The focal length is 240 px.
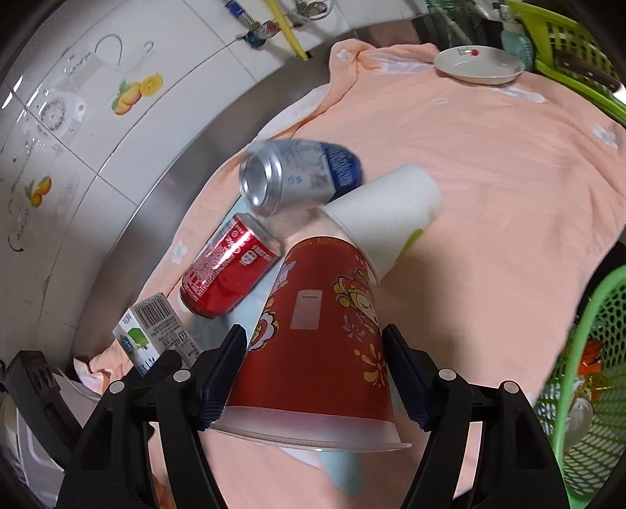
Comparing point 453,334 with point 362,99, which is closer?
point 453,334

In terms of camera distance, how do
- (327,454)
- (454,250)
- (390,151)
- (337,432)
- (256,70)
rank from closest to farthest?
(337,432), (327,454), (454,250), (390,151), (256,70)

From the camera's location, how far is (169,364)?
146mm

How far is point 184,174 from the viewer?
0.36 m

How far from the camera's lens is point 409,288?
178mm

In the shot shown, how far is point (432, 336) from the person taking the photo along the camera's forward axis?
152mm

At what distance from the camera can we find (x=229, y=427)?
6.8cm

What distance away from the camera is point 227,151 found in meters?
0.39

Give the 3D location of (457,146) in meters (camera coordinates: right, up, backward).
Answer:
(0.164, 0.136, -0.211)

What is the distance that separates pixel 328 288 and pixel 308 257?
1.17 inches

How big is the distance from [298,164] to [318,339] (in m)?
0.14

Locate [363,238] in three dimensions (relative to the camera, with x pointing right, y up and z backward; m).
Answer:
(0.033, 0.018, -0.153)

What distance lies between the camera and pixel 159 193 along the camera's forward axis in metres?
0.35

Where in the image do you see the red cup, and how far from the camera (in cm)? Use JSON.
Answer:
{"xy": [325, 325], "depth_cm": 9.8}

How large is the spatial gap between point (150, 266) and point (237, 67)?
41.6cm

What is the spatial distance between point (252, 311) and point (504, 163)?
0.31 m

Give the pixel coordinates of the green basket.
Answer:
(587, 376)

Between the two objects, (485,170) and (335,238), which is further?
(485,170)

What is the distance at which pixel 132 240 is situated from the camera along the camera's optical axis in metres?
0.35
